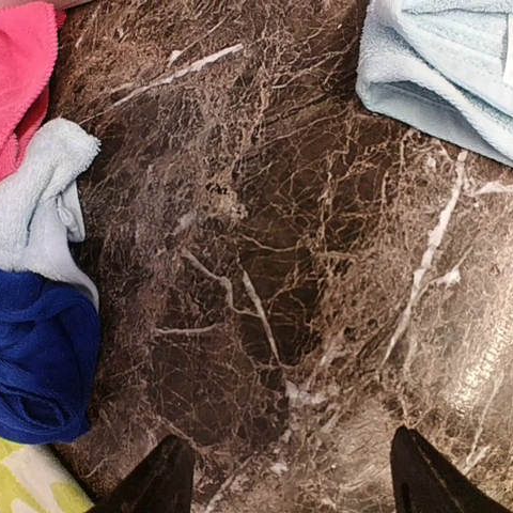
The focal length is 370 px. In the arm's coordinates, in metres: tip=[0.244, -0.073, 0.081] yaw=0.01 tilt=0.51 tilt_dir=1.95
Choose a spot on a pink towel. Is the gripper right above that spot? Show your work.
Pink towel: pixel (1, 72)
Going straight down, the gripper lands at: (321, 383)
Gap right in the image ≈ -0.175 m
Gap up in the image ≈ 0.171 m
Image right, in the arm's axes = (cos(yaw), sin(yaw)) = (cos(0.01), sin(0.01)) = (1.000, 0.010)
Image up, in the arm's axes = (-sin(yaw), cos(yaw)) = (-0.010, 1.000)
Move = gap right × image right + gap up × image up = -0.175 × (1.000, 0.010) + 0.171 × (-0.010, 1.000) = (-0.177, 0.169) m
Goal = tip + move = (0.244, -0.073) + (-0.177, 0.169) = (0.067, 0.096) m
Length of the move = √((-0.177)² + 0.169²) = 0.245 m
Lined up (within 0.02 m)? 0.245 ≥ 0.02, so no
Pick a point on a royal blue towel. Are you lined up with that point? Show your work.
Royal blue towel: pixel (26, 330)
Going straight down, the gripper lands at: (321, 383)
Gap right in the image ≈ -0.158 m
Gap up in the image ≈ 0.020 m
Image right, in the arm's axes = (cos(yaw), sin(yaw)) = (cos(0.01), sin(0.01)) = (1.000, 0.010)
Image up, in the arm's axes = (-sin(yaw), cos(yaw)) = (-0.010, 1.000)
Move = gap right × image right + gap up × image up = -0.158 × (1.000, 0.010) + 0.020 × (-0.010, 1.000) = (-0.158, 0.018) m
Goal = tip + move = (0.244, -0.073) + (-0.158, 0.018) = (0.086, -0.055) m
Length of the move = √((-0.158)² + 0.018²) = 0.159 m
Lined up (within 0.02 m)? 0.159 ≥ 0.02, so no
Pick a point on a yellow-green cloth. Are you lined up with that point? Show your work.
Yellow-green cloth: pixel (22, 478)
Going straight down, the gripper lands at: (321, 383)
Gap right in the image ≈ -0.212 m
Gap up in the image ≈ -0.099 m
Image right, in the arm's axes = (cos(yaw), sin(yaw)) = (cos(0.01), sin(0.01)) = (1.000, 0.010)
Image up, in the arm's axes = (-sin(yaw), cos(yaw)) = (-0.010, 1.000)
Move = gap right × image right + gap up × image up = -0.212 × (1.000, 0.010) + (-0.099) × (-0.010, 1.000) = (-0.211, -0.101) m
Goal = tip + move = (0.244, -0.073) + (-0.211, -0.101) = (0.033, -0.174) m
Length of the move = √((-0.211)² + (-0.101)²) = 0.234 m
Lined up (within 0.02 m)? 0.234 ≥ 0.02, so no
